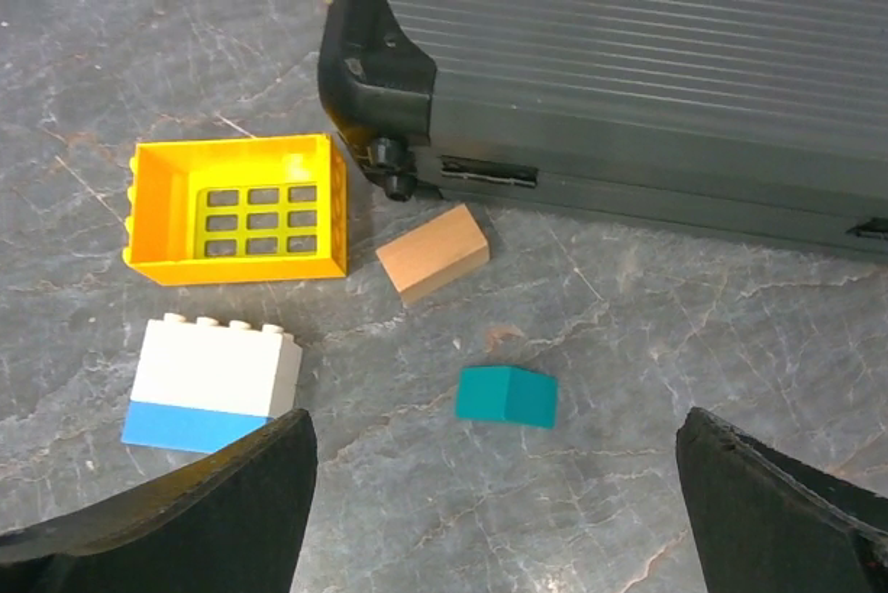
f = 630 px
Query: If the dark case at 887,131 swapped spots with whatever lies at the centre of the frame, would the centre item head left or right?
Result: Right.
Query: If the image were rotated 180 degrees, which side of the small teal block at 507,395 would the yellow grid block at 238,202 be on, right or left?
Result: Right.
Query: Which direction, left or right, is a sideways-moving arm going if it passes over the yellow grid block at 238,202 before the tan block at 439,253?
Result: Right.
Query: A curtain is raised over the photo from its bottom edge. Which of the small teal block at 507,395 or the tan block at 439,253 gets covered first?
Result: The small teal block.
